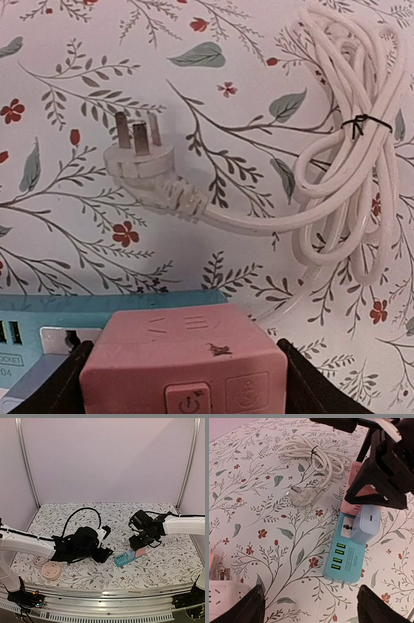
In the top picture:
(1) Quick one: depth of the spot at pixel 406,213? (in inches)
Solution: 7.2 in
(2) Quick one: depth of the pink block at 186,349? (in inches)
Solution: 3.1 in
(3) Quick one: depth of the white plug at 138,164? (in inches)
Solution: 5.8 in
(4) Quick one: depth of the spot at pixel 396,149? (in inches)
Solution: 7.2 in
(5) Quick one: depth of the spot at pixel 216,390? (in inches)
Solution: 2.7 in
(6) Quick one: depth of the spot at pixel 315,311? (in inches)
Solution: 6.7 in
